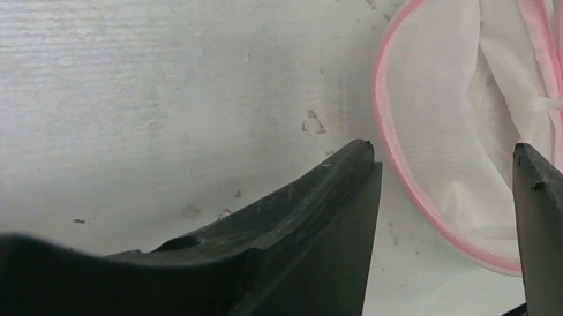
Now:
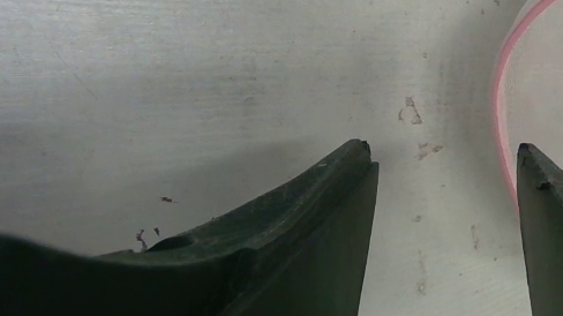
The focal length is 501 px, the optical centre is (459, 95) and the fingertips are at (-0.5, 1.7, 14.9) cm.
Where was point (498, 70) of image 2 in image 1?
[376, 75]
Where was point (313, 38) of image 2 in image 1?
[210, 65]
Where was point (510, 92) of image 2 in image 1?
[392, 94]
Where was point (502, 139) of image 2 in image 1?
[388, 137]
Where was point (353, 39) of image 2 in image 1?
[250, 63]
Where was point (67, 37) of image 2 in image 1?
out of view
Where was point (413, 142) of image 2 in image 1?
[319, 150]
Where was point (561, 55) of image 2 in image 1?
[439, 56]
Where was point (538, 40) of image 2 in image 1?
[411, 44]
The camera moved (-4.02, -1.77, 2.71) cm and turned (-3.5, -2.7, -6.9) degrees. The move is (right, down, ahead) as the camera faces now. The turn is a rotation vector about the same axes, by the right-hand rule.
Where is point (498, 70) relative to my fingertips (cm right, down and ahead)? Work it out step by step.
In image 1: (376, 75)
Lens distortion: small
Corrected for the turn = (376, 75) rotated by (3.5, 2.7, 6.9) degrees = (405, 36)
Parallax in x = 405 - 498 = -93 px
Pixels from centre = 405 - 459 = -54 px
Depth = (focal length * move right - pixels from centre * move ahead) / parallax = (501 * (-4.02) - (-54) * 2.71) / (-93) = (-2014.02 - (-146.34)) / (-93) = -1867.68 / (-93) = 20.1 cm
Right of the camera = (x - centre x) * depth / focal length = (498 - 459) * 20.1 / 501 = 1.6 cm
Down from the camera = (y - centre y) * depth / focal length = (70 - 95) * 20.1 / 501 = -1.0 cm
From the fingertips = (right, down, depth) - fingertips = (1.6, -1.0, 20.1) - (-0.5, 1.7, 14.9) = (2.1, -2.7, 5.2) cm
Between the fingers? no
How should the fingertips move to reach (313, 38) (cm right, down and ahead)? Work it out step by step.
In image 1: (210, 65)
Lens distortion: small
Corrected for the turn = (210, 65) rotated by (3.5, 2.7, 6.9) degrees = (244, 7)
Parallax in x = 244 - 313 = -69 px
Pixels from centre = 244 - 459 = -215 px
Depth = (focal length * move right - pixels from centre * move ahead) / parallax = (501 * (-4.02) - (-215) * 2.71) / (-69) = (-2014.02 - (-582.65)) / (-69) = -1431.37 / (-69) = 20.7 cm
Right of the camera = (x - centre x) * depth / focal length = (313 - 459) * 20.7 / 501 = -6.0 cm
Down from the camera = (y - centre y) * depth / focal length = (38 - 95) * 20.7 / 501 = -2.4 cm
From the fingertips = (right, down, depth) - fingertips = (-6.0, -2.4, 20.7) - (-0.5, 1.7, 14.9) = (-5.5, -4.1, 5.8) cm
Between the fingers? no
